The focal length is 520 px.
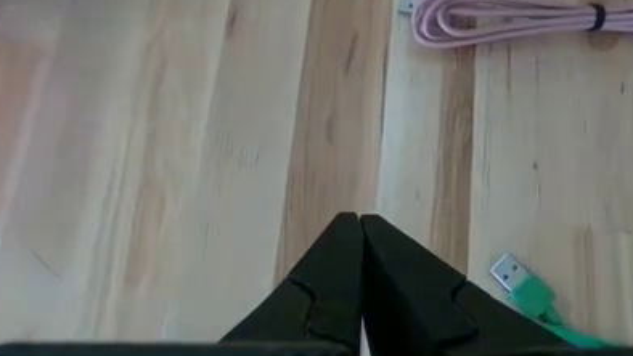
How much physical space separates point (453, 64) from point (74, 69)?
201 mm

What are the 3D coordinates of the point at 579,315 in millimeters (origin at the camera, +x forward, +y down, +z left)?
(235, 62, -118)

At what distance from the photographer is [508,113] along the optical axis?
0.851 ft

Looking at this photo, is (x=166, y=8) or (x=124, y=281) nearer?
(x=124, y=281)

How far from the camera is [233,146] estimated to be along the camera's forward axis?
0.261 meters

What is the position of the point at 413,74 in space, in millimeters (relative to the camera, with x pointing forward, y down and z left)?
(266, -53, -50)

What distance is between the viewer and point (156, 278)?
24.7 centimetres

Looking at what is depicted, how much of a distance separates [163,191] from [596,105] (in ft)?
0.723

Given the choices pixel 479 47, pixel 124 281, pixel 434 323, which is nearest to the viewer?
pixel 434 323

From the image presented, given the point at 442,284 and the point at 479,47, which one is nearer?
the point at 442,284

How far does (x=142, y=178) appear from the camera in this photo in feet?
0.848

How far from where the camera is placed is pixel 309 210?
0.251 meters

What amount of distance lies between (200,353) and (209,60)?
253 mm

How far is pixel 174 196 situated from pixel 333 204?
0.078 m

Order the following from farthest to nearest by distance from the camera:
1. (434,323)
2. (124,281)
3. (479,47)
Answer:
(479,47)
(124,281)
(434,323)

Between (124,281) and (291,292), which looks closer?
(291,292)

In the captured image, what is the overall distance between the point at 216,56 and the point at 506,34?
0.493 ft

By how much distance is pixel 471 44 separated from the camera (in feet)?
0.859

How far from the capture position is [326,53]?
27.1 centimetres

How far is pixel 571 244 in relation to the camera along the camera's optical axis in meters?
0.243

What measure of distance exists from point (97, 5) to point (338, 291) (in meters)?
0.270

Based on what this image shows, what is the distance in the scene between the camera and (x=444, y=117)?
0.260m

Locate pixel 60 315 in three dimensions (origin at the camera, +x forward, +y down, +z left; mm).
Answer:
(244, 64, 120)
